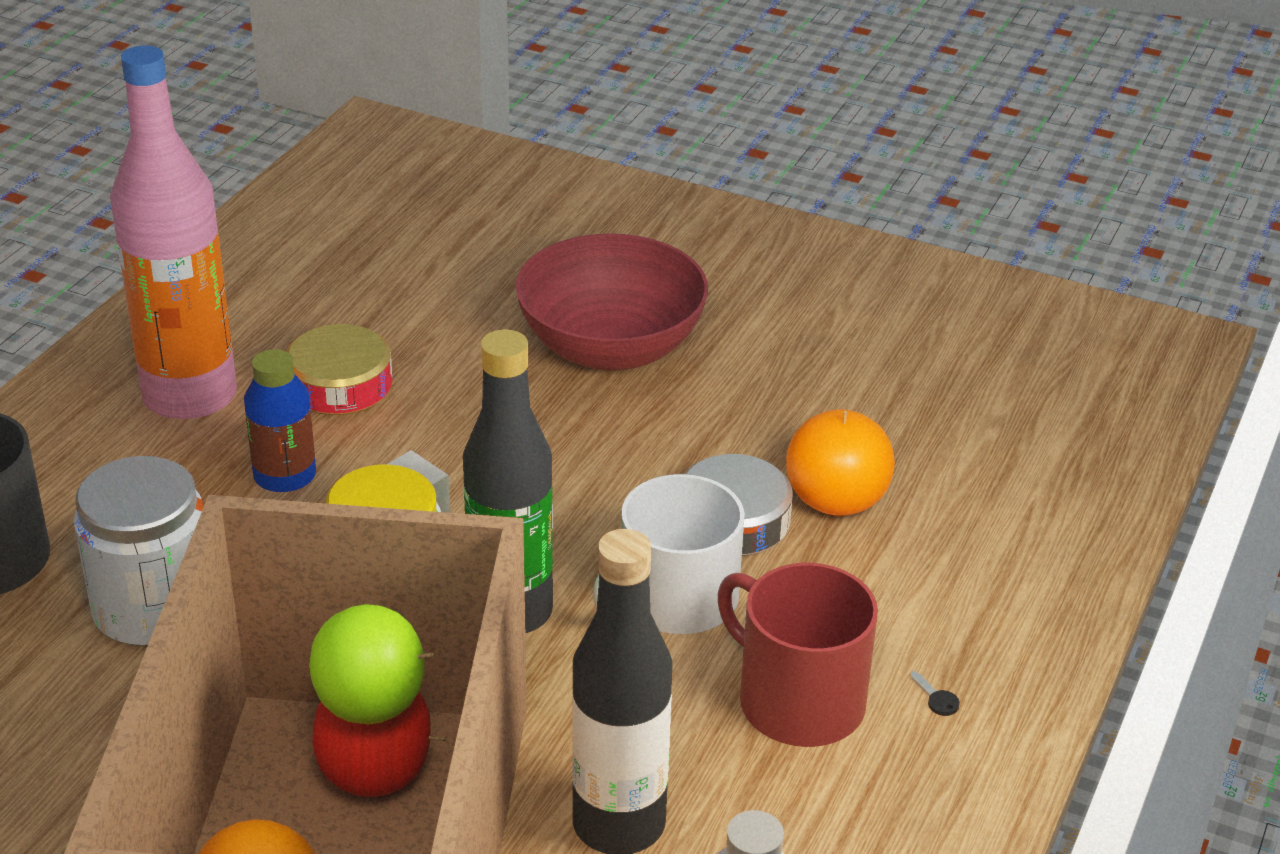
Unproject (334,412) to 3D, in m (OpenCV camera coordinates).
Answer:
(-0.243, -0.012, 1.643)

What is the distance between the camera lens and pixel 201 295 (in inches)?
62.30

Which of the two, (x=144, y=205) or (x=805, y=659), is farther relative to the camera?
(x=144, y=205)

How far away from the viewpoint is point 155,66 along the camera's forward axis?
4.862ft

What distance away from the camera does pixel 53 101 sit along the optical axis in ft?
11.526

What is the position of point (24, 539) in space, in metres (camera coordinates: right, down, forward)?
(-0.437, 0.080, 1.467)

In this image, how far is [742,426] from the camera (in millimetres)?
1649

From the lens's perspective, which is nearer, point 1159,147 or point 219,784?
point 219,784

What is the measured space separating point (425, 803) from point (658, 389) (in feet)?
1.566

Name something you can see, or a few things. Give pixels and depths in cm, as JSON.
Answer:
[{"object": "key", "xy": [937, 697], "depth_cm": 140.8}, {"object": "bottle", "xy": [279, 424], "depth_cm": 153.3}]

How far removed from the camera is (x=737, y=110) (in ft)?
11.605

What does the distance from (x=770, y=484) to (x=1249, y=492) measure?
53.1 cm

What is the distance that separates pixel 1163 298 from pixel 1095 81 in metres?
0.681

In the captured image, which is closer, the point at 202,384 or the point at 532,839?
the point at 532,839

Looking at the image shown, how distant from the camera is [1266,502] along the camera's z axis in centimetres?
120.3

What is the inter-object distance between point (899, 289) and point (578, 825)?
682 millimetres

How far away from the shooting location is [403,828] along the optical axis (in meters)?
1.307

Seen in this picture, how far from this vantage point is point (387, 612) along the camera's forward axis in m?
1.253
